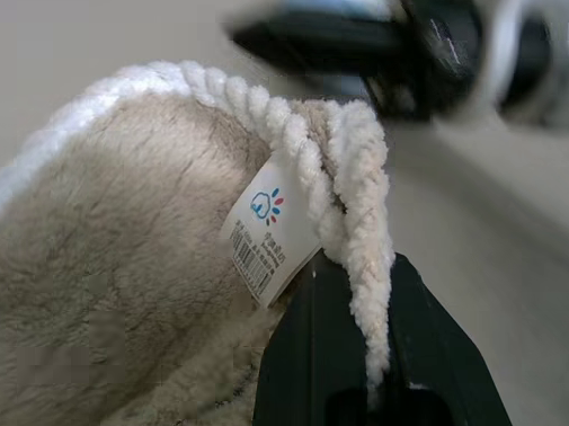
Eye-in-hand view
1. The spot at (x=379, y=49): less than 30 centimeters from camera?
Yes.
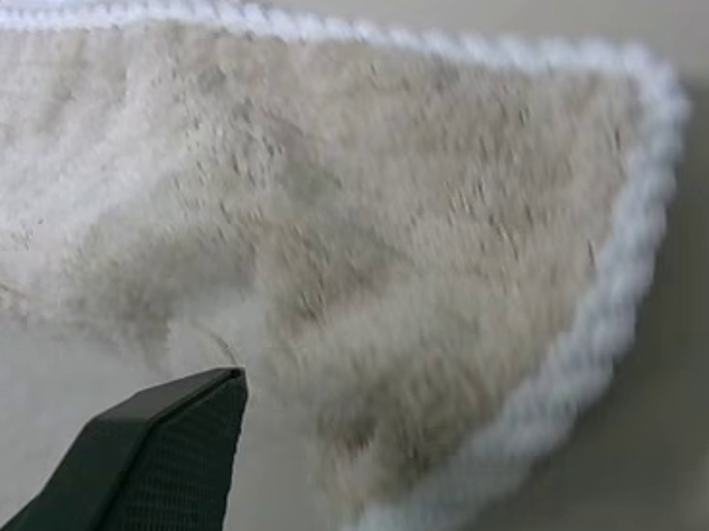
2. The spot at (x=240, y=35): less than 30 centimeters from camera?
Yes.
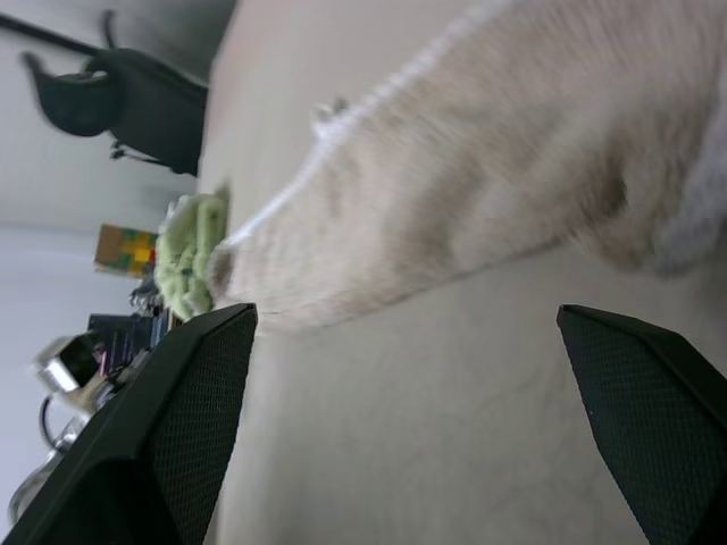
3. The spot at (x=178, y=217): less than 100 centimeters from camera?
Yes.
